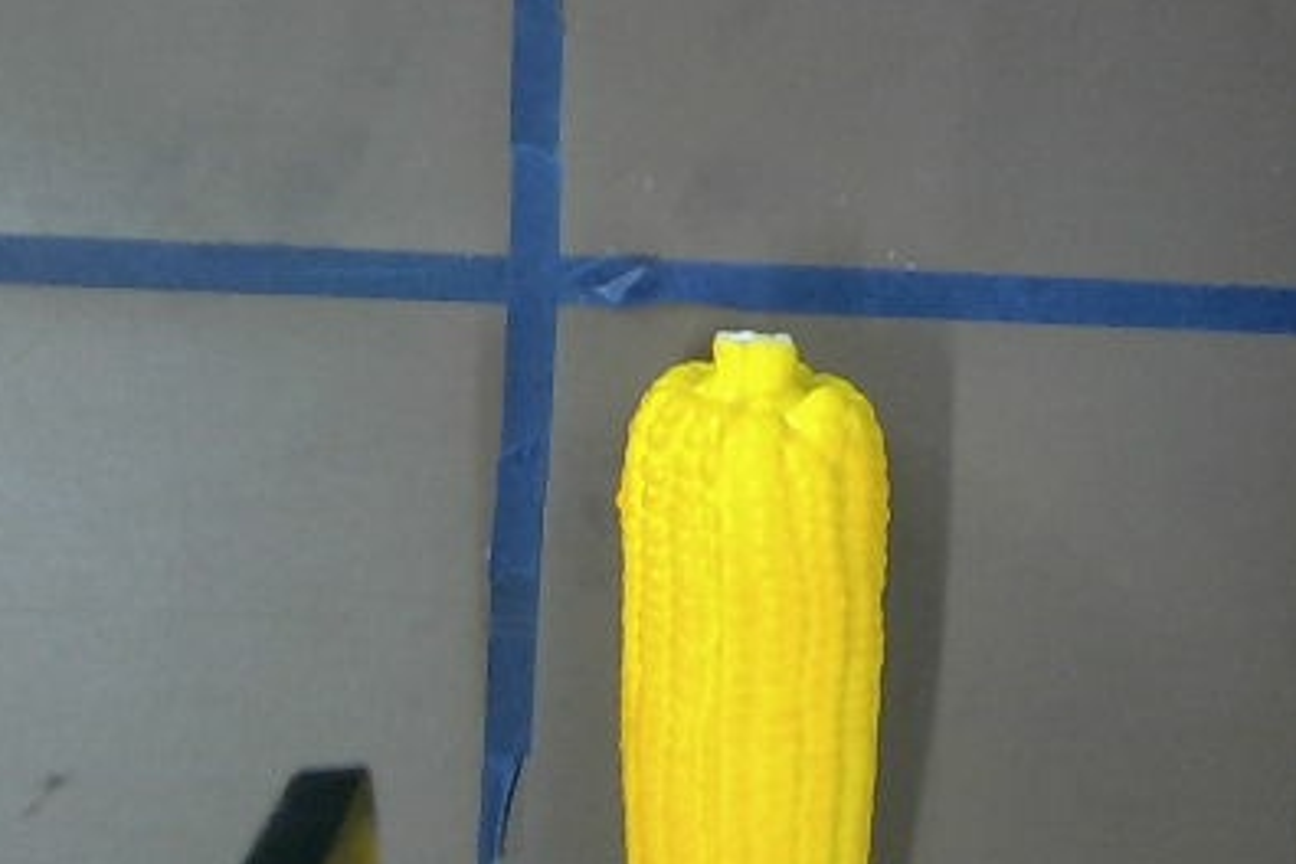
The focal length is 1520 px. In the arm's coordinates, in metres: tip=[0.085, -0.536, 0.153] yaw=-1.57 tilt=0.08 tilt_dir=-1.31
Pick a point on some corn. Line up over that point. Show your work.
Corn: at (751, 499)
Where the gripper would land: (746, 534)
Gap right in the image: about 0.001 m
Gap up in the image: about 0.006 m
Image right, in the arm's axes = (cos(yaw), sin(yaw)) = (cos(-1.57), sin(-1.57)) = (0.001, -1.000)
Image up, in the arm's axes = (-sin(yaw), cos(yaw)) = (1.000, 0.001)
Move = gap right * image right + gap up * image up = 0.001 * (0.001, -1.000) + 0.006 * (1.000, 0.001) = (0.006, -0.001) m
Target = tip + move = (0.085, -0.536) + (0.006, -0.001) = (0.091, -0.537) m
Distance to move = sqrt(0.006^2 + (-0.001)^2) = 0.006 m
Lined up to begin with (within 0.02 m)? 0.006 < 0.02, so yes
